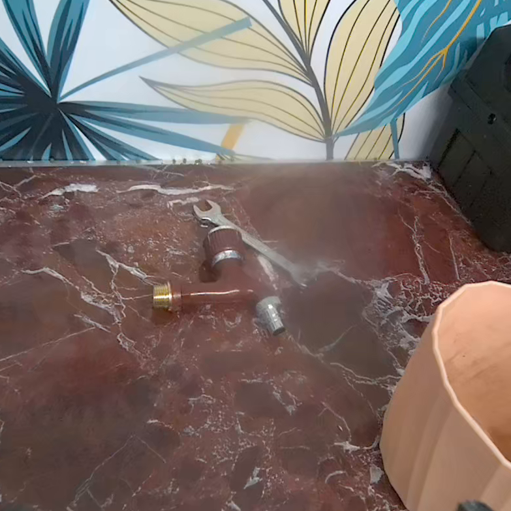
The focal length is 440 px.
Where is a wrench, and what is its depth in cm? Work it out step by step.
Position in the image: (256, 246)
Endpoints: (194, 204), (301, 272)
Size in pixels = √((301 - 194)² + (272 - 204)²) = 127 px
True size ≈ 13.5 cm
Depth = focal length · true size / size in pixels = 440 · 13.5 / 127 = 46.8 cm
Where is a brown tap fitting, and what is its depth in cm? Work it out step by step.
Position in the image: (235, 289)
Endpoints: (220, 303), (236, 229)
Size in pixels = √((236 - 220)² + (303 - 229)²) = 76 px
True size ≈ 6.8 cm
Depth = focal length · true size / size in pixels = 440 · 6.8 / 76 = 39.4 cm
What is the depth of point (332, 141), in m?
0.604
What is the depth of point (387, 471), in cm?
31.5
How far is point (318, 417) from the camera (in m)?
0.346
